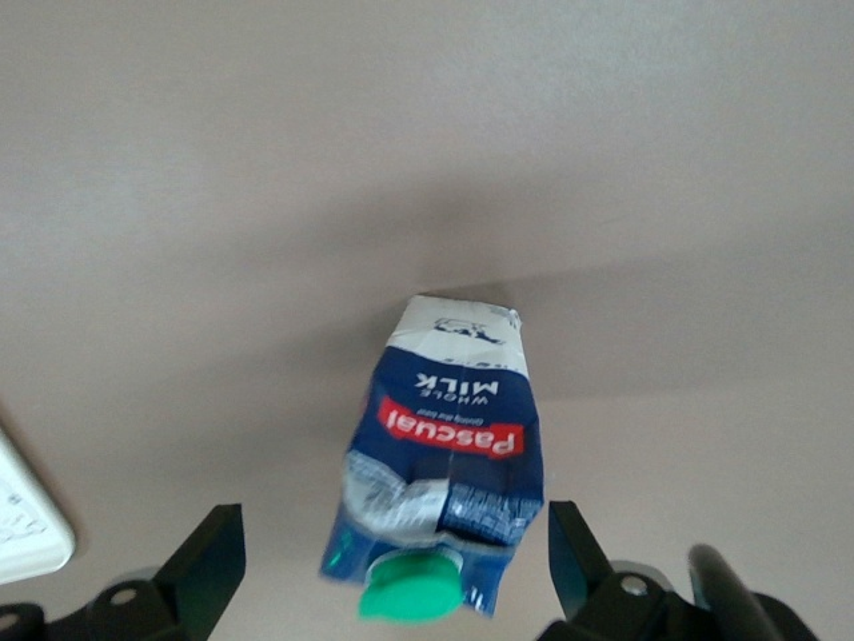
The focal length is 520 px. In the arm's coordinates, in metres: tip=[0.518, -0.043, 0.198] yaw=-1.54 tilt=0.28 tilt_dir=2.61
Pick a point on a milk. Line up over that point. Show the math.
Milk: at (454, 414)
Spot straight below the gripper: (396, 509)
Error right in the picture ≈ 0.014 m
Error up in the picture ≈ 0.010 m
Picture right, in the arm's axes = (cos(yaw), sin(yaw)) = (cos(-1.54), sin(-1.54)) = (0.031, -1.000)
Picture up, in the arm's axes = (-sin(yaw), cos(yaw)) = (1.000, 0.031)
Move = error right * picture right + error up * picture up = 0.014 * (0.031, -1.000) + 0.010 * (1.000, 0.031) = (0.010, -0.014) m
New position = tip + move = (0.518, -0.043) + (0.010, -0.014) = (0.528, -0.057) m
Length of the move = sqrt(0.010^2 + (-0.014)^2) = 0.017 m
Lined up to begin with (within 0.02 m)? 0.017 < 0.02, so yes
